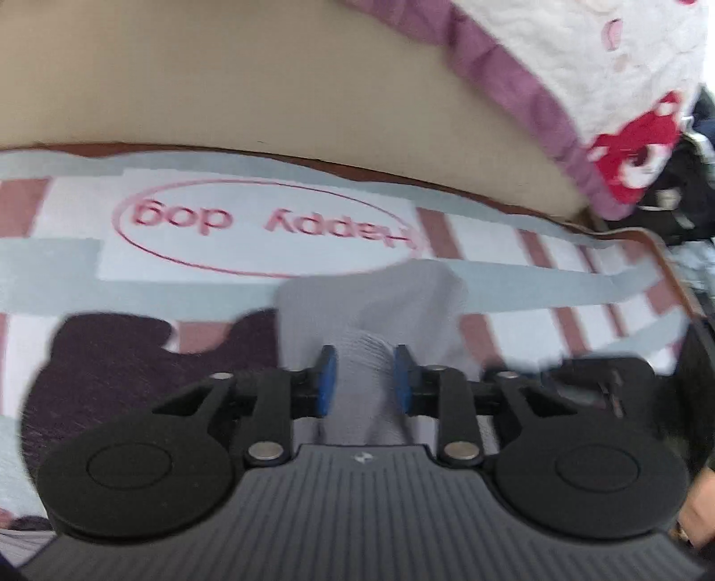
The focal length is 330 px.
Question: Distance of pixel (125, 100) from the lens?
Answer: Looks like 0.199 m.

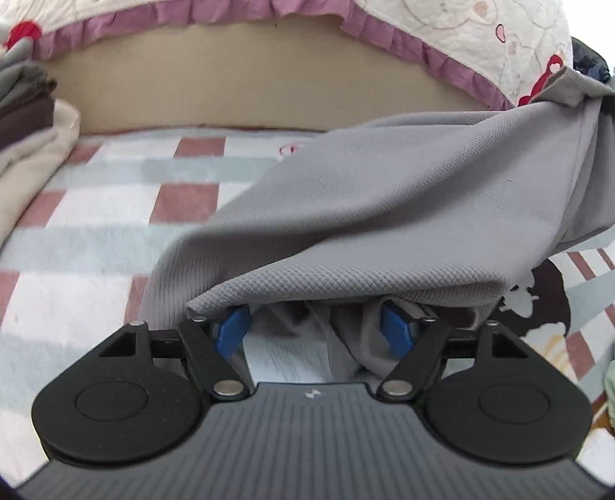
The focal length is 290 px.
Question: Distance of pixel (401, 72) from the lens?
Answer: Looks like 0.419 m.

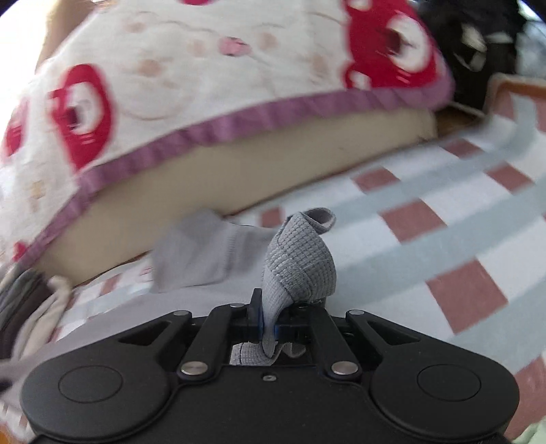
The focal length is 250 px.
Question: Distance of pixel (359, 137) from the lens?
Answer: Looks like 0.450 m.

